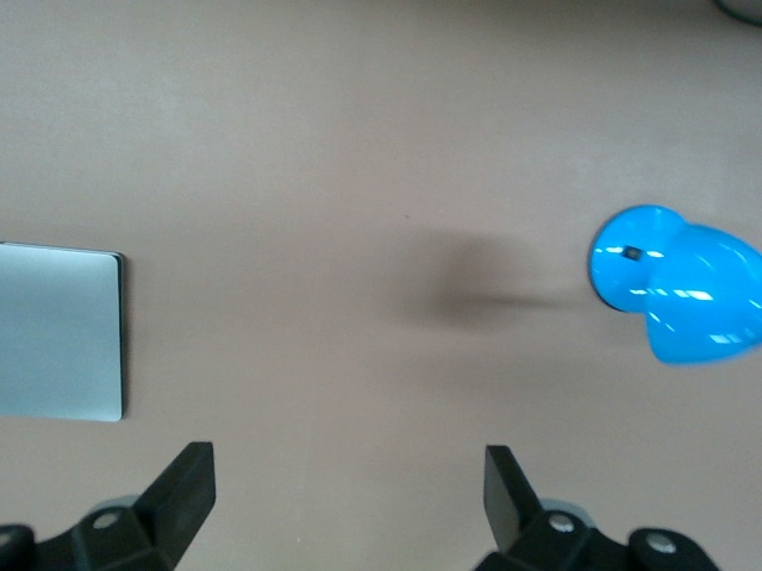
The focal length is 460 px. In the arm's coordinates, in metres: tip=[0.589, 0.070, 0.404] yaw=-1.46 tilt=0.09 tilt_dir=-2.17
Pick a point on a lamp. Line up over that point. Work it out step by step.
Lamp: pixel (679, 273)
Going straight down, the gripper lands at: (347, 277)
Error right in the picture: about 0.250 m
Error up in the picture: about 0.035 m
Picture right, in the arm's axes = (cos(yaw), sin(yaw)) = (cos(-1.46), sin(-1.46)) = (0.111, -0.994)
Picture up, in the arm's axes = (-sin(yaw), cos(yaw)) = (0.994, 0.111)
Move = error right * picture right + error up * picture up = 0.250 * (0.111, -0.994) + 0.035 * (0.994, 0.111) = (0.063, -0.245) m
Goal = tip + move = (0.589, 0.070) + (0.063, -0.245) = (0.652, -0.175) m
Length of the move = sqrt(0.063^2 + (-0.245)^2) = 0.253 m
Lined up already (within 0.02 m)? 0.253 >= 0.02, so no
